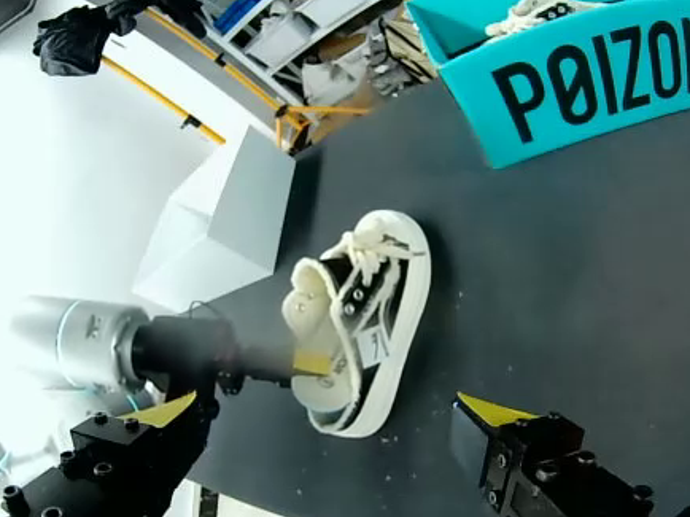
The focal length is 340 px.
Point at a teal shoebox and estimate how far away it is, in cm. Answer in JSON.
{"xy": [523, 97], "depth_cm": 25.8}
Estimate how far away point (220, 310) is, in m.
0.651
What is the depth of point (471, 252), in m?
0.338
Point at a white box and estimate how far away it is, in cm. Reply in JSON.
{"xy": [212, 247], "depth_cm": 50.9}
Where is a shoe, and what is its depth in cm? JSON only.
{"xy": [353, 304], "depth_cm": 30.0}
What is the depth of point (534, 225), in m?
0.296
